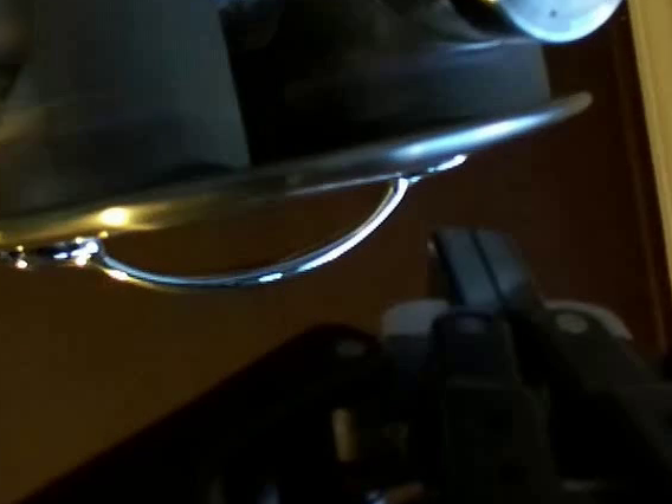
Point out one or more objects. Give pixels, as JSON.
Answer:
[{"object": "handle", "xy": [244, 280]}]

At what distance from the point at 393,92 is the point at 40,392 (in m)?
0.319

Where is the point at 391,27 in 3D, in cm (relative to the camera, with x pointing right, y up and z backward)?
(1.2, 4.8, -18.4)

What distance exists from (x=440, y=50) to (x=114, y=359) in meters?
0.305

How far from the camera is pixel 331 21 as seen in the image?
7.45 inches

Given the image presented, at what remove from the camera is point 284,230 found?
430 mm

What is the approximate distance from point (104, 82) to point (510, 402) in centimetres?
10.2

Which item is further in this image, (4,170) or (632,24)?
(632,24)

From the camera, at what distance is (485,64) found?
0.605 feet

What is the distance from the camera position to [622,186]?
43.7 centimetres

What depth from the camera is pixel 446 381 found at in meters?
0.110

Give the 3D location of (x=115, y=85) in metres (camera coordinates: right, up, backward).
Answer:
(-0.042, 0.032, -0.164)

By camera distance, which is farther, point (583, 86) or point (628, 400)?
point (583, 86)

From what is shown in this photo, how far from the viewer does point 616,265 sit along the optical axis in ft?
1.454

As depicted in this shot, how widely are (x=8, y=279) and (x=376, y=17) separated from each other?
306 millimetres

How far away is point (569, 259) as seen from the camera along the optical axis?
442 millimetres

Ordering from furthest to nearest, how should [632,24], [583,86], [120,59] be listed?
[583,86] > [632,24] > [120,59]

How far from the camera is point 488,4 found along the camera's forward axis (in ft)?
0.536
